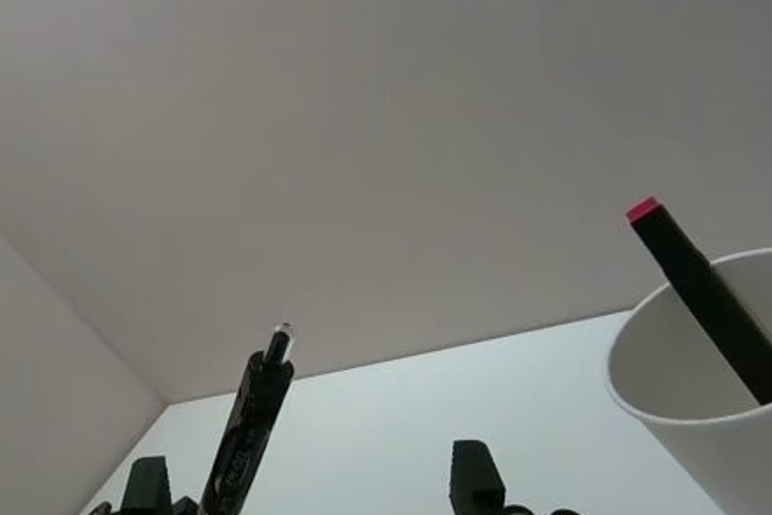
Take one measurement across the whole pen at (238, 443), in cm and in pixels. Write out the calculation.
Real size ~ 1.1 cm
Endpoints: (223, 438), (263, 452)
Size in the image = sqrt((263 - 223)**2 + (452 - 438)**2) = 42 px
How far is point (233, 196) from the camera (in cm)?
60.1
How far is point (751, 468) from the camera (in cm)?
21.9
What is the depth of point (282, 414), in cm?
69.8
